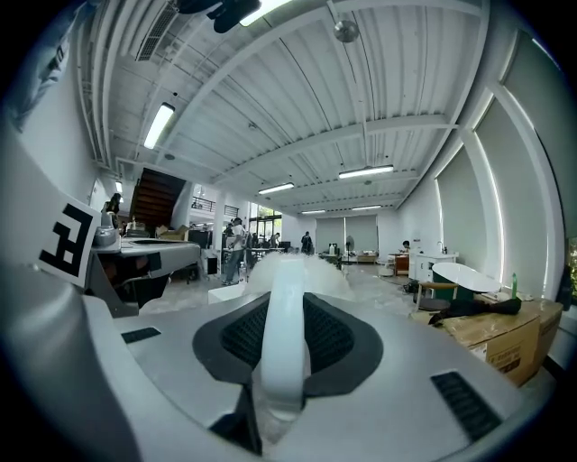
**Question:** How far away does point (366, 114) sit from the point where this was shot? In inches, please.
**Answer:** 60.4 in.

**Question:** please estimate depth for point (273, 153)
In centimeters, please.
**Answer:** 256.7 cm.

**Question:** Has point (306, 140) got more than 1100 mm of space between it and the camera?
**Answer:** Yep.

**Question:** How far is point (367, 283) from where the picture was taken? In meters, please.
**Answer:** 3.086 m.

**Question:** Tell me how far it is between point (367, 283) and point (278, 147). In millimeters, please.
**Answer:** 3875 mm.

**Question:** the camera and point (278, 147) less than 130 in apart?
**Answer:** Yep.

